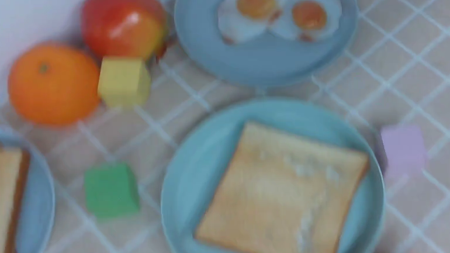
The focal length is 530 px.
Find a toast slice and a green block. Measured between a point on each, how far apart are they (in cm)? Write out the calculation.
Toast slice: at (275, 215), depth ≈ 43.0 cm
Green block: at (111, 193), depth ≈ 42.4 cm
Gap across the image ≈ 13.2 cm
Depth gap = 43.0 - 42.4 = 0.6 cm
Straight-line distance = √(gap across the image² + depth gap²) = √(13.2² + 0.6²) = 13.2 cm
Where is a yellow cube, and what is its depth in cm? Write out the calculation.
Location: (124, 75)
Edges: (99, 82), (150, 82)
Apparent size = 150 - 99 = 51 px
Physical size ≈ 4.6 cm
Distance from the camera = focal length · physical size / apparent size = 530 · 4.6 / 51 = 47.8 cm
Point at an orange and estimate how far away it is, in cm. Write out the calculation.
Location: (54, 73)
Edges: (53, 42), (53, 125)
Apparent size = 125 - 42 = 83 px
Physical size ≈ 7.3 cm
Distance from the camera = focal length · physical size / apparent size = 530 · 7.3 / 83 = 46.6 cm
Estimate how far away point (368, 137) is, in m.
0.505
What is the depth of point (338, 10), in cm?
54.8
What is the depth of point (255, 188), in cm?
44.2
